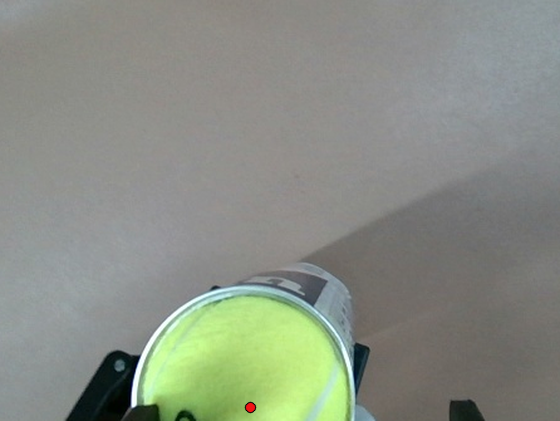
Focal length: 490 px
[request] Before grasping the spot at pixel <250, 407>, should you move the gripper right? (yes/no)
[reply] No.
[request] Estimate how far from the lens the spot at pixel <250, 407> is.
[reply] 14.7 cm.
